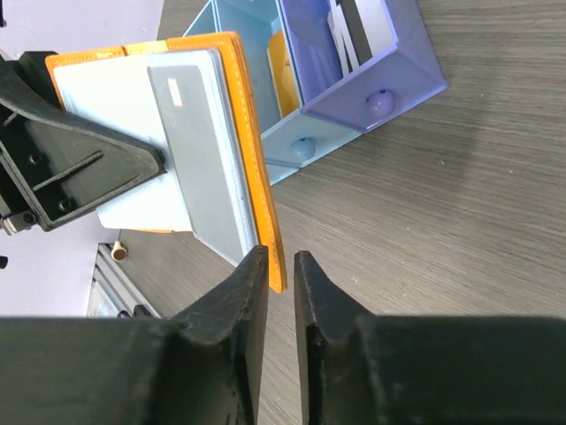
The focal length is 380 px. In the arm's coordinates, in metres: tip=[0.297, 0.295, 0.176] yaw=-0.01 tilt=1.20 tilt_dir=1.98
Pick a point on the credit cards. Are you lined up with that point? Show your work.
Credit cards: pixel (202, 159)
Spot straight below the gripper: (452, 261)
Offset right in the picture ≈ -0.039 m
Offset up in the picture ≈ 0.045 m
Picture right, in the arm's axes = (cos(yaw), sin(yaw)) = (cos(-0.01), sin(-0.01)) = (1.000, -0.010)
Picture up, in the arm's axes = (-sin(yaw), cos(yaw)) = (0.010, 1.000)
Move = offset right * picture right + offset up * picture up = -0.039 * (1.000, -0.010) + 0.045 * (0.010, 1.000) = (-0.039, 0.045) m
Goal = tip + move = (0.297, 0.295) + (-0.039, 0.045) = (0.258, 0.340) m
Distance to move = sqrt((-0.039)^2 + 0.045^2) = 0.060 m
Lined up (within 0.02 m)? 0.060 >= 0.02, so no
